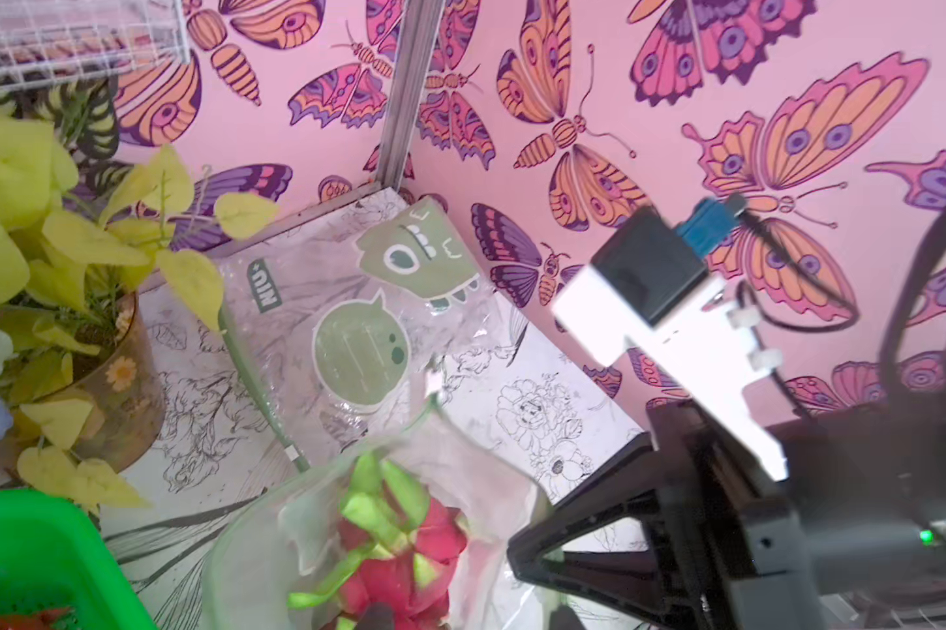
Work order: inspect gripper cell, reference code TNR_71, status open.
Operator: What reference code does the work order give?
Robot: TNR_71
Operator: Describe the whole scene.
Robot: A black robot gripper reaches in from the right over a table covered with a black-and-white floral print. On the table are an open pouch holding a pinkish-red fruit with green tips, a clear pouch with green cartoon faces, a plant with yellow-green leaves and part of a bright green container. The walls behind are pink with large colourful butterflies.
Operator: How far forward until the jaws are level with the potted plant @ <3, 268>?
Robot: 19.4 centimeters.
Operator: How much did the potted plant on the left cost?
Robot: Can't tell from the photo.
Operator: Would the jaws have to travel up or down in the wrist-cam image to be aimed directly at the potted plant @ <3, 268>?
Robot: Up.
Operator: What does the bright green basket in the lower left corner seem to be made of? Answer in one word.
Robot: Plastic
